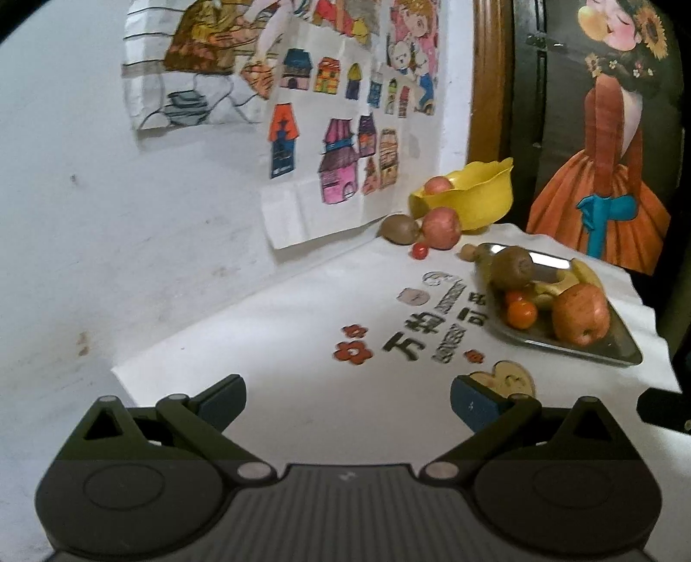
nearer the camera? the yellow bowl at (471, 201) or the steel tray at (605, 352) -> The steel tray
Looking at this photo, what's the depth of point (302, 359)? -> ~25.0 centimetres
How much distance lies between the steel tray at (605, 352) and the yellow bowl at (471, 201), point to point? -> ~36.1 centimetres
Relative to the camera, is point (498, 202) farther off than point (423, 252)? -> Yep
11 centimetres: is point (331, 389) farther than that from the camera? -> Yep
